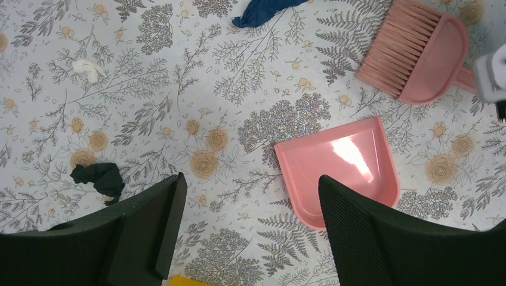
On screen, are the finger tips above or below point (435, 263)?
above
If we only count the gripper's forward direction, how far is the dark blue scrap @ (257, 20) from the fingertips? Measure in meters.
0.27 meters
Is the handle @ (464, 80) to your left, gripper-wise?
no
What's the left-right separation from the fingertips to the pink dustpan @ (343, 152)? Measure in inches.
5 inches to the right
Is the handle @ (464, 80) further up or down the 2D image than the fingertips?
up
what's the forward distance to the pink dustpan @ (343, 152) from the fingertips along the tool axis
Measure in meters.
0.14 meters
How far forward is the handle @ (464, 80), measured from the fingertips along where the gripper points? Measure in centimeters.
20 centimeters
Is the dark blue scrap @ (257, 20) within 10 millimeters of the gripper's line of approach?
no
